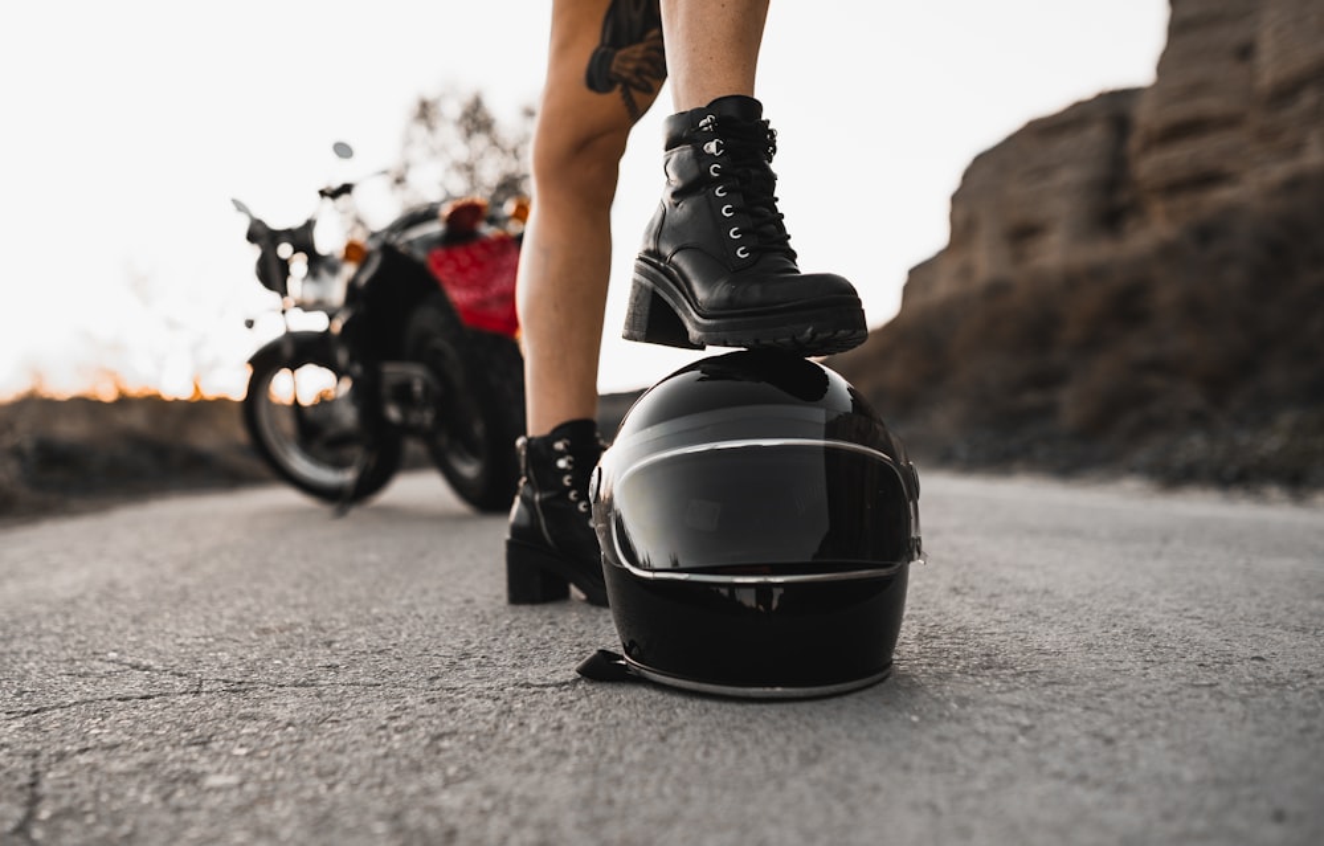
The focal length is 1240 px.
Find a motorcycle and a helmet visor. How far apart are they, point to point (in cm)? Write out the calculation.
Motorcycle: pixel (391, 350), depth ≈ 302.5 cm
Helmet visor: pixel (763, 510), depth ≈ 102.8 cm
Difference in the image plane ≈ 78.8 cm
Depth difference = 302.5 − 102.8 = 199.7 cm
Total distance = √(difference in the image plane² + depth difference²) = √(78.8² + 199.7²) = 214.7 cm
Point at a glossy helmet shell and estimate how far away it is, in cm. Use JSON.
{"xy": [757, 528], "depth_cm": 102.5}
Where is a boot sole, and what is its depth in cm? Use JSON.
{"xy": [740, 330], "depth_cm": 109.1}
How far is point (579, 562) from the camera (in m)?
1.41
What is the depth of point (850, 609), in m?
1.03
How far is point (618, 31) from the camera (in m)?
1.44
